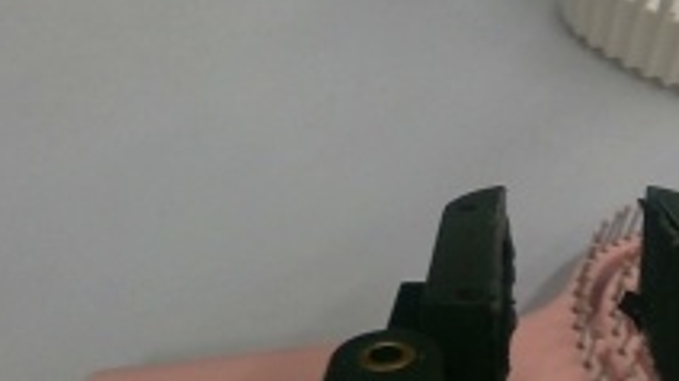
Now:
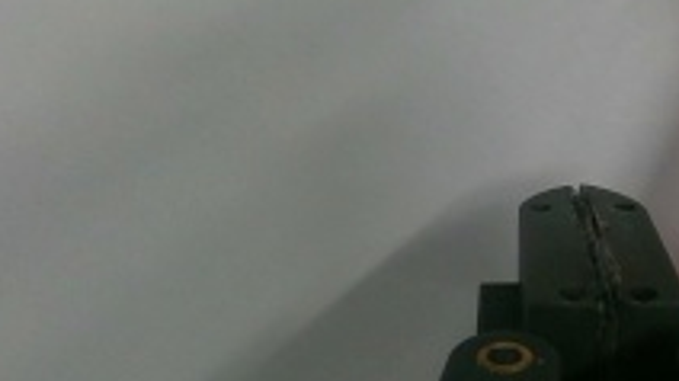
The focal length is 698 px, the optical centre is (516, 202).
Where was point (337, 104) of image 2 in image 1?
out of view
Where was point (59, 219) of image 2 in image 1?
out of view
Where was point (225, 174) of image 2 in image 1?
out of view
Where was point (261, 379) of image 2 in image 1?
out of view
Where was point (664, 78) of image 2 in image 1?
out of view
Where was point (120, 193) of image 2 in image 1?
out of view
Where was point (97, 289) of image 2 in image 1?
out of view
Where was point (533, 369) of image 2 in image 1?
on the gripper
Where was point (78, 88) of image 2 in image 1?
out of view
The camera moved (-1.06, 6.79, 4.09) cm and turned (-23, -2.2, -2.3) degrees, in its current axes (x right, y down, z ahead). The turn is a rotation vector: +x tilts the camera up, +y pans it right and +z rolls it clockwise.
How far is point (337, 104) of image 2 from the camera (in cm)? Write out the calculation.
Same point in image 1: out of view, so can't triangulate
Estimated depth ≈ 12.5 cm
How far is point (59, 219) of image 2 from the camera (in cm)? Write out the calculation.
Same point in image 1: out of view, so can't triangulate
Estimated depth ≈ 11.9 cm
